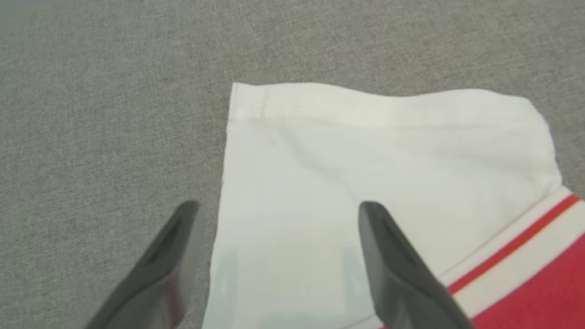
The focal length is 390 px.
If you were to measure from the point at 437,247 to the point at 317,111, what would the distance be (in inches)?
2.92

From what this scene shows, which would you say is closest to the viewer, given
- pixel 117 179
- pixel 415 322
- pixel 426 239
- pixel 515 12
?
pixel 415 322

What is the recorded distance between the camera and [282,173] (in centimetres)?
16.6

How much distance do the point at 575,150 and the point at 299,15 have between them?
14.3cm

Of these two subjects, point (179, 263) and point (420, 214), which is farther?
point (420, 214)

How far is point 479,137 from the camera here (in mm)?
161

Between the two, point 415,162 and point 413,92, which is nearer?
point 415,162

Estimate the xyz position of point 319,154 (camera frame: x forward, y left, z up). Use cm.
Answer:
(16.6, -1.2, 0.4)

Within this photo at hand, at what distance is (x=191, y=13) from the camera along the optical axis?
0.220 metres

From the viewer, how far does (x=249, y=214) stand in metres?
0.161

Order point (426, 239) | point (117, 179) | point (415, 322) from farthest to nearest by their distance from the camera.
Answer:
point (117, 179)
point (426, 239)
point (415, 322)

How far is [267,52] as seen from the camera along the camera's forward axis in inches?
7.89

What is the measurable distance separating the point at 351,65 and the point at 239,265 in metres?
0.109

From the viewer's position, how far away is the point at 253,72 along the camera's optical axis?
0.195 meters

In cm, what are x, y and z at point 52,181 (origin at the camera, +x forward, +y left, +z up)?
(18.0, 11.6, -0.8)

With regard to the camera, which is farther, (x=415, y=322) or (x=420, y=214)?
(x=420, y=214)

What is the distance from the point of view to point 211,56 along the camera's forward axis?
20.3 cm

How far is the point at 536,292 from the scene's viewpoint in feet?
0.451

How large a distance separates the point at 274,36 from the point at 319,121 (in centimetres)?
6.3

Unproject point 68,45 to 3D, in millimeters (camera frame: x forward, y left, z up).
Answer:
(219, 129, 69)

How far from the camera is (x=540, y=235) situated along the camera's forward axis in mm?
144

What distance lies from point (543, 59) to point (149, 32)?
0.199 metres

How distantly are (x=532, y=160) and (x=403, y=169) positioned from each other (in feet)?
0.160
